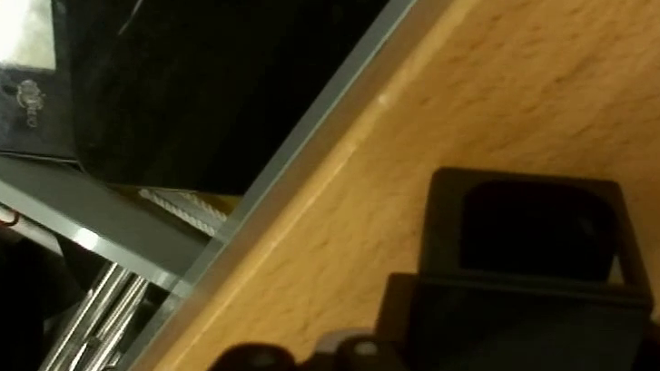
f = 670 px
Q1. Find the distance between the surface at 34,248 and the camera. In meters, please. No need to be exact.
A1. Looks like 1.43 m.

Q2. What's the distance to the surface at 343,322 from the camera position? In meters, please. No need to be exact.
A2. 0.19 m or so.

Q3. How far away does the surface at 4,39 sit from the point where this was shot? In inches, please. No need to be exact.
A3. Estimated at 11 in.

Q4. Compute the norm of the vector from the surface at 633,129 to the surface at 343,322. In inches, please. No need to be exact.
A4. Approximately 4 in.

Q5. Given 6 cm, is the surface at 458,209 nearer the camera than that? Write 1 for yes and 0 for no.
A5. 0

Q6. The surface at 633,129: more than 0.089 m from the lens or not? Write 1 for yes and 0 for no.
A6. 1

